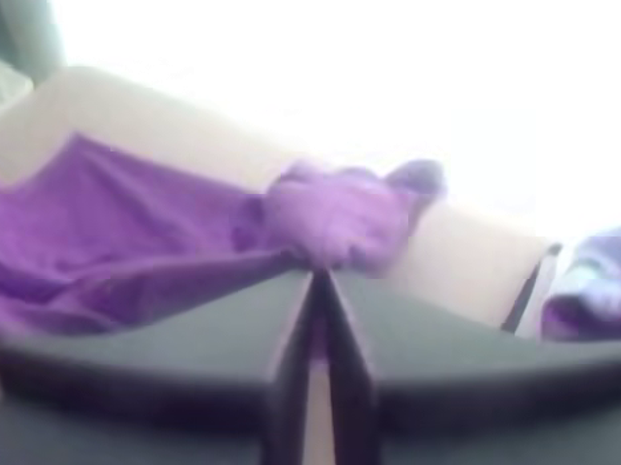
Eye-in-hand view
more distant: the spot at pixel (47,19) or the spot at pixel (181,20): spot at pixel (47,19)
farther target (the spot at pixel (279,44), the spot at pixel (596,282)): spot at pixel (279,44)
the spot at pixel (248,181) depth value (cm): 55.0
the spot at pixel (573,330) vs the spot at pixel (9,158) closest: spot at pixel (573,330)
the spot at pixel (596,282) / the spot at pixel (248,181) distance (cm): 40.2
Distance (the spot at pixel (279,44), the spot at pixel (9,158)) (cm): 47.3
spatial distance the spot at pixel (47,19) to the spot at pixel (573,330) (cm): 136.7
